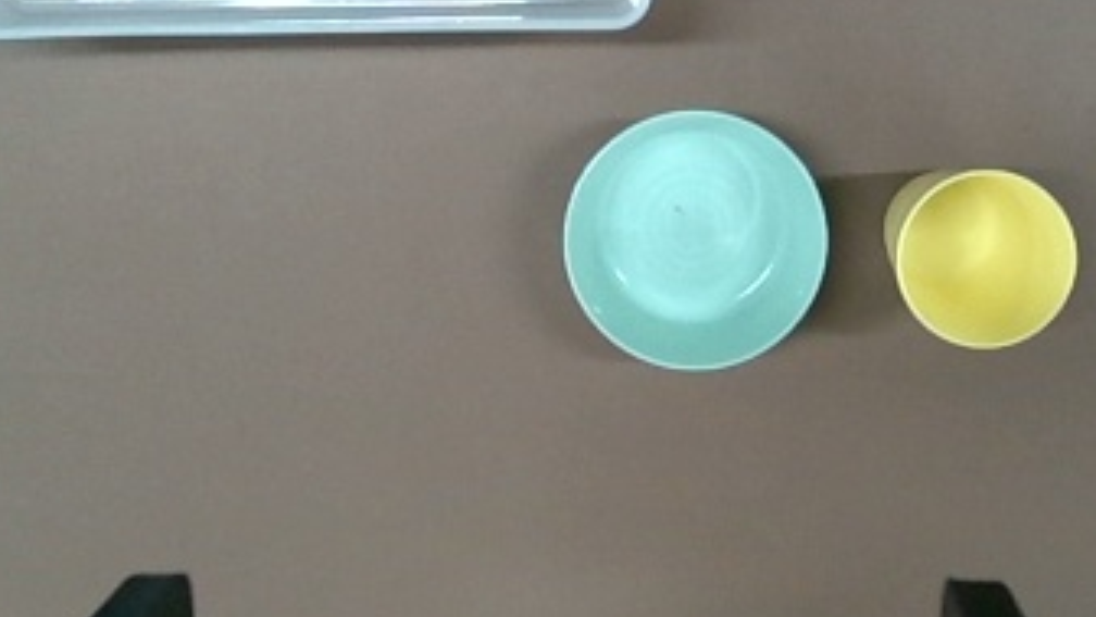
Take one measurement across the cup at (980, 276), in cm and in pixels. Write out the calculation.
True span ≈ 7.8 cm
Edges: (980, 171), (980, 347)
Span in pixels = 347 - 171 = 176 px
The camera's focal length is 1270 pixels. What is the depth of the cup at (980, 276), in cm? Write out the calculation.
Distance = focal length * true span / span in pixels = 1270 * 7.8 / 176 = 56.3 cm
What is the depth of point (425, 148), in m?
0.61
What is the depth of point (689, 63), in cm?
60.8
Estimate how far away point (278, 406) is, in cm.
62.9
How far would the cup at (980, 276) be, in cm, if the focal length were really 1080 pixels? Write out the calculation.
Distance = focal length * true span / span in pixels = 1080 * 7.8 / 176 = 47.9 cm
